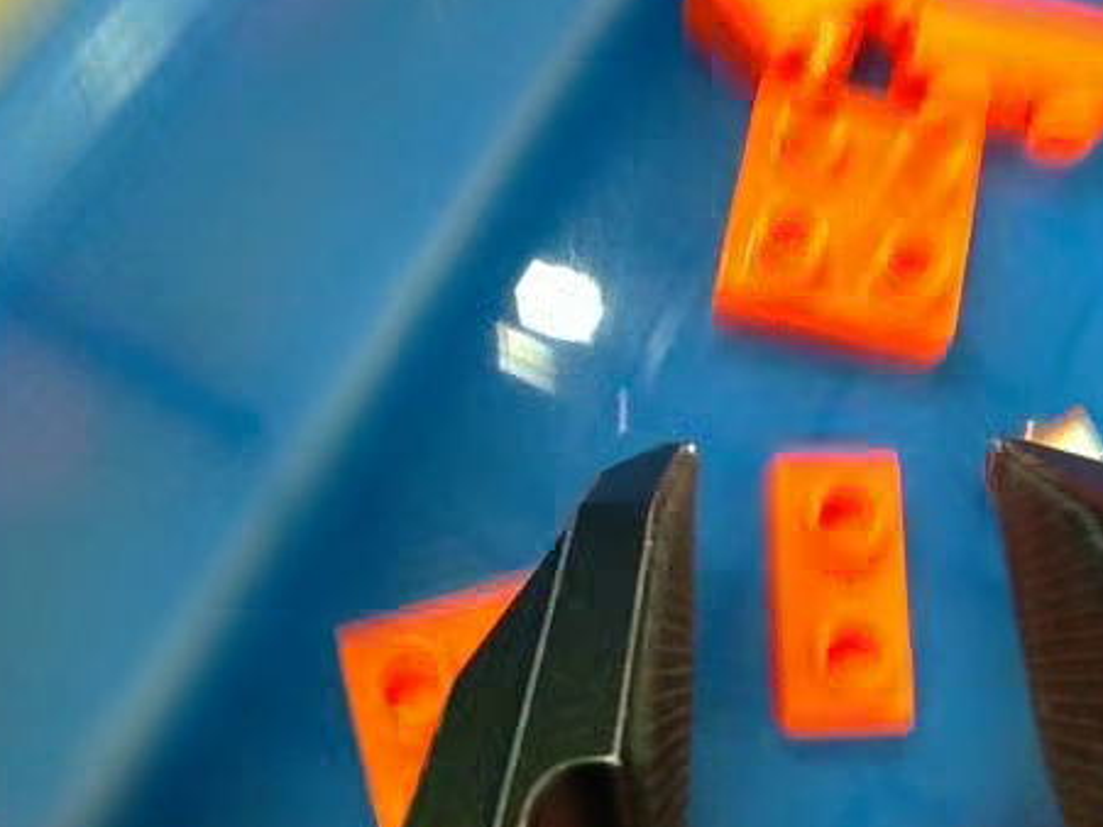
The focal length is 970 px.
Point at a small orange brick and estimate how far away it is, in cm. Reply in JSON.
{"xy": [840, 593], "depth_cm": 11.6}
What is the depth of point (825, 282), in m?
0.12
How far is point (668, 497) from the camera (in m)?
0.08
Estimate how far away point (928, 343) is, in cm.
12.8
